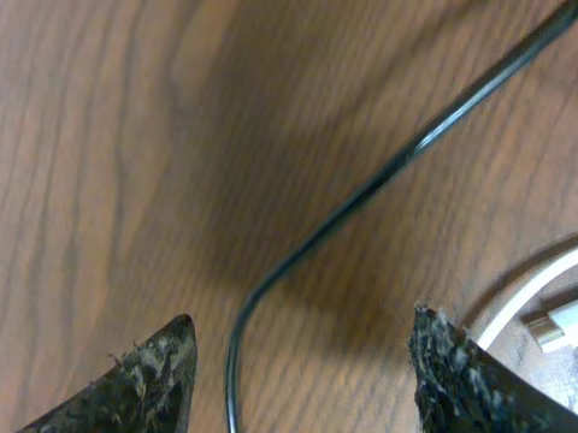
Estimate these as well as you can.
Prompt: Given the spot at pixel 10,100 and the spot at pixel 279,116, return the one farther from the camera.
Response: For the spot at pixel 10,100 versus the spot at pixel 279,116, the deeper object is the spot at pixel 10,100.

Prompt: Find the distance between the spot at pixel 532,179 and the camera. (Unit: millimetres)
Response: The z-distance from the camera to the spot at pixel 532,179 is 114 millimetres.

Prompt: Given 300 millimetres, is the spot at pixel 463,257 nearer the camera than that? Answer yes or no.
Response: yes

